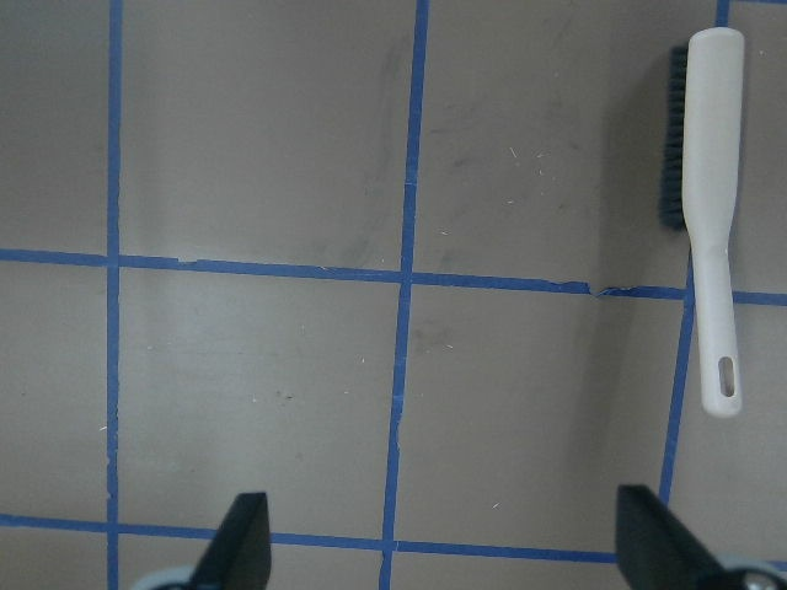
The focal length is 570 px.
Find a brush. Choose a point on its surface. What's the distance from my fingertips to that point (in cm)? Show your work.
Where the fingertips would meet: at (438, 502), depth ≈ 16.0 cm
Brush: at (706, 70), depth ≈ 40.0 cm
Forward = object depth - fingertip depth = 40.0 - 16.0 = 24.0 cm
Right of the fingertips ≈ 20.7 cm
Down from the fingertips ≈ -21.7 cm
Total distance = √(forward² + right² + down²) = √(24.0² + 20.7² + (-21.7)²) = 38.4 cm
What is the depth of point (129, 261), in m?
0.47
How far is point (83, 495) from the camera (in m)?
0.50
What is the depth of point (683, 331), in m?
0.47
